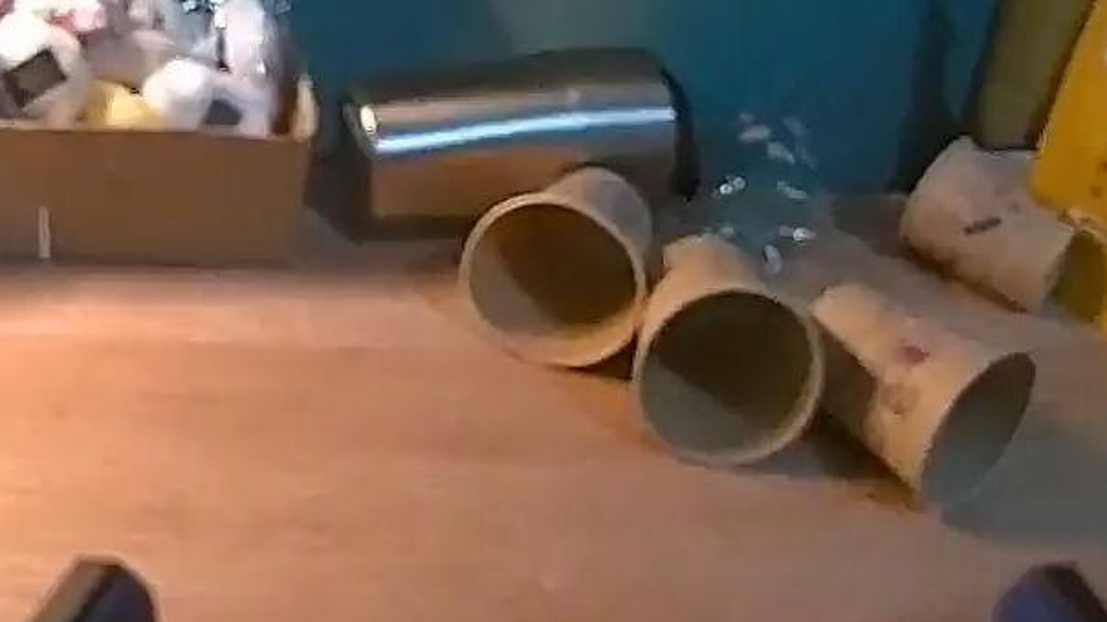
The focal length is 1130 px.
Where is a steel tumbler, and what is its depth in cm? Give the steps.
Location: (519, 142)
Edge pixels: (348, 163), (687, 111)
Apparent span = √((687 − 348)² + (163 − 111)²) = 343 px
Actual span ≈ 16.4 cm
Depth = focal length × actual span ÷ apparent span = 1130 × 16.4 ÷ 343 = 54.0 cm
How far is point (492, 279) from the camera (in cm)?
46.6
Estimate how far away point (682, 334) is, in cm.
44.4
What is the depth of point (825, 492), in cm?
41.9
